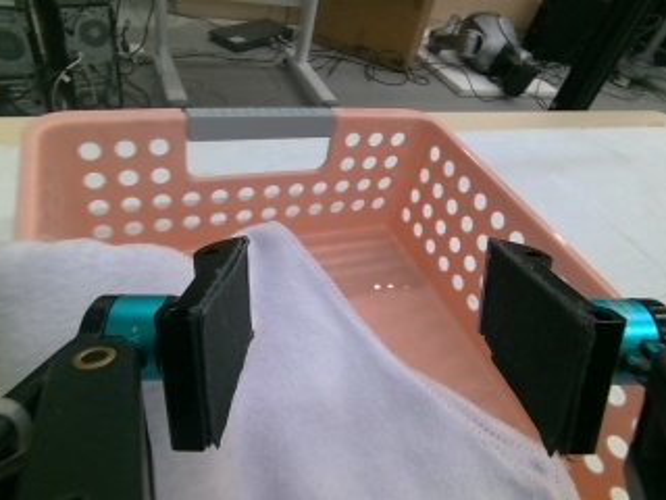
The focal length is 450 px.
Q: please estimate depth for the towel @ (350, 405)
[1] 7 in
[2] 15 in
A: 1
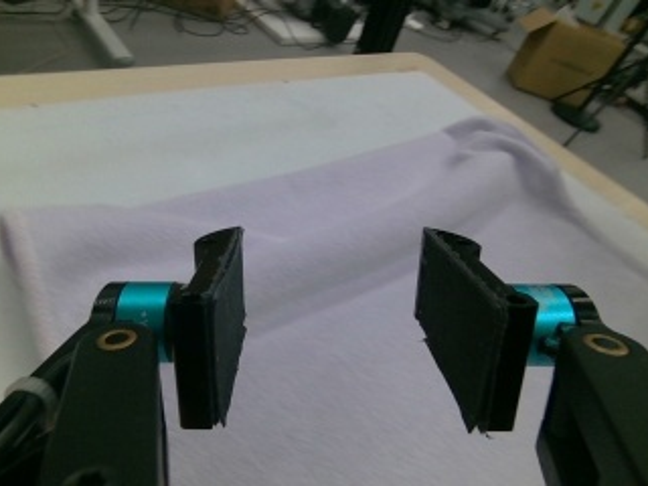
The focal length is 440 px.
Q: please estimate depth for point (493, 466)
[1] 8 in
[2] 28 in
[3] 15 in
[4] 54 in
A: 1
